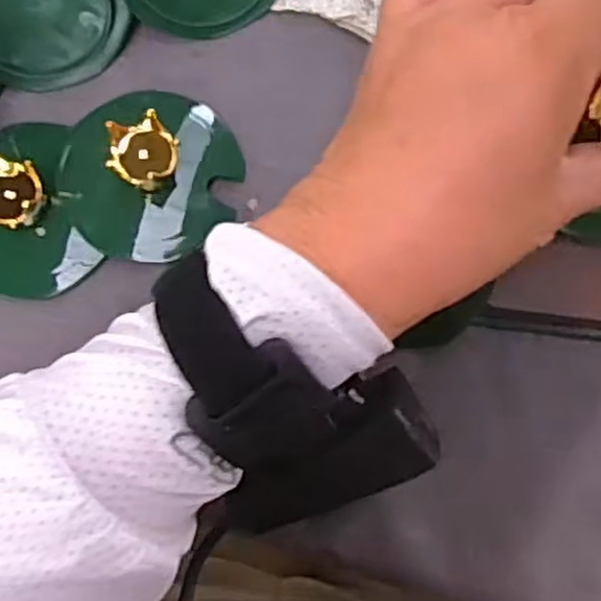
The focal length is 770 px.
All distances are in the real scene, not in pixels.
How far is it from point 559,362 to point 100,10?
244 millimetres

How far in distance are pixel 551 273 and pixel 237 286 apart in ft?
0.452

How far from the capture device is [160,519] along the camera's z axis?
22.7 cm

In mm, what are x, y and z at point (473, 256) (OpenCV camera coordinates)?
(50, -13, 218)

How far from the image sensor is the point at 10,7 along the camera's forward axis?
1.024ft

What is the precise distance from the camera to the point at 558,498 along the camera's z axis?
0.312 meters

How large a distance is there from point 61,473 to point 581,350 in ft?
0.693

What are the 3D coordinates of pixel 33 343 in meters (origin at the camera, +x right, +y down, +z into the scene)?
(-0.106, 0.017, 0.310)

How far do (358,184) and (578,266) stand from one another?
11.9 centimetres

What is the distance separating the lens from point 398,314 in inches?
8.57

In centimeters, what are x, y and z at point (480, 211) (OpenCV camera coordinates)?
(5.0, -2.5, 21.1)

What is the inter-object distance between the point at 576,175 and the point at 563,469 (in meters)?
0.132

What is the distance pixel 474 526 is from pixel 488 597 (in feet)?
0.088

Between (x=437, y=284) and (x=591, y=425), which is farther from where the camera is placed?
(x=591, y=425)

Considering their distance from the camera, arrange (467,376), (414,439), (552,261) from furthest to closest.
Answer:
(467,376)
(552,261)
(414,439)

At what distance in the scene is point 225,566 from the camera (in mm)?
424

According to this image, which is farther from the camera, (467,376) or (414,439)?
(467,376)

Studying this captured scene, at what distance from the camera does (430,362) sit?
0.321 metres

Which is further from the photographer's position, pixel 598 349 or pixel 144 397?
pixel 598 349

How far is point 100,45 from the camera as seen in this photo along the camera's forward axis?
1.084ft

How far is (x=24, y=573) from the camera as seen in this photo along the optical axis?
0.679ft

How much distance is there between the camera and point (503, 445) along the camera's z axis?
318mm

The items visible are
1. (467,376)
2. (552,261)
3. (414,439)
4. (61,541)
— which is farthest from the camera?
(467,376)
